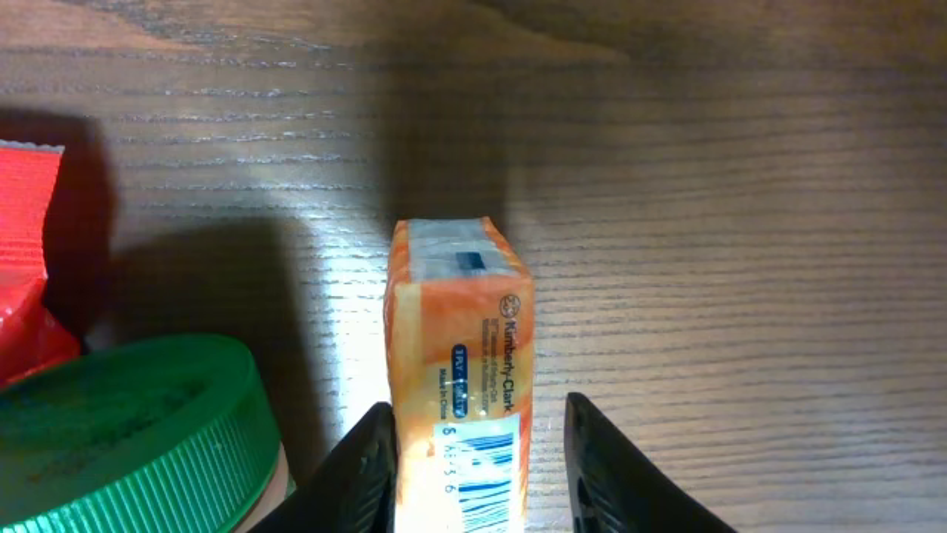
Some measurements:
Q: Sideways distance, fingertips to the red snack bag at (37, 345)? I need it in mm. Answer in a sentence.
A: In the left-right direction, the red snack bag at (37, 345) is displaced from the claw by 100 mm to the left.
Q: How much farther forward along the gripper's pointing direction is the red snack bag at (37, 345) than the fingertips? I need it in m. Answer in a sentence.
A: Projected onto the approach axis, the distance from the fingertips to the red snack bag at (37, 345) comes to 0.020 m.
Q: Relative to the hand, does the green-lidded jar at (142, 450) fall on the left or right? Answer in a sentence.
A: In this image, the green-lidded jar at (142, 450) sits on the gripper's left.
